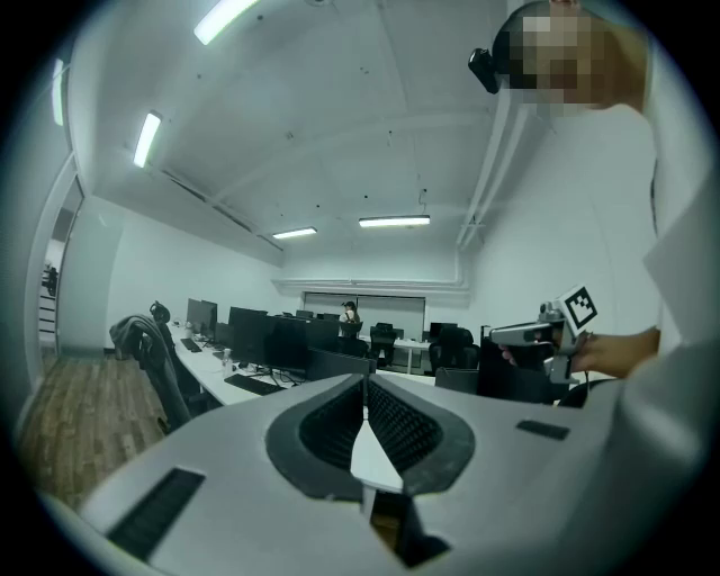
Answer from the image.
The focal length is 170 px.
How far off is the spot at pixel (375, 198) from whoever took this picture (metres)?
Approx. 3.024 metres.
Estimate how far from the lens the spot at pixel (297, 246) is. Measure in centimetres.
Approx. 539.5 centimetres.
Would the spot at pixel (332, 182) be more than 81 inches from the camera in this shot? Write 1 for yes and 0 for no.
1
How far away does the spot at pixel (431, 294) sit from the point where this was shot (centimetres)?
Approx. 388.4 centimetres.
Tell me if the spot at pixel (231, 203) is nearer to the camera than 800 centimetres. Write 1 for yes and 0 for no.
1
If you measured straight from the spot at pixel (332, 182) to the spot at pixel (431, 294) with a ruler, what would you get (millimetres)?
Approx. 3213 millimetres.
